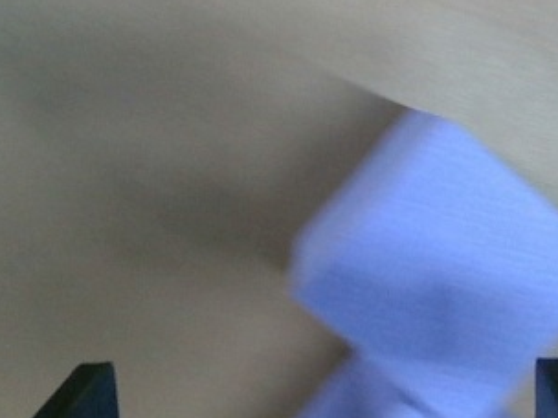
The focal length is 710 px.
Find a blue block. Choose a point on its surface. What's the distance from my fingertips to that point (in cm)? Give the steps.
Where the fingertips would meet: pixel (328, 371), depth ~ 16.4 cm
Blue block: pixel (446, 270), depth ~ 18.2 cm
Forward = object depth - fingertip depth = 18.2 - 16.4 = 1.8 cm
Right of the fingertips ~ 2.9 cm
Down from the fingertips ~ -1.9 cm
Distance = sqrt(forward**2 + right**2 + down**2) = sqrt(1.8**2 + 2.9**2 + (-1.9)**2) = 3.9 cm
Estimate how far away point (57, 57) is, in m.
0.233
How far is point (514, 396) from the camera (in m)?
0.244
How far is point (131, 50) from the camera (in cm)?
23.4
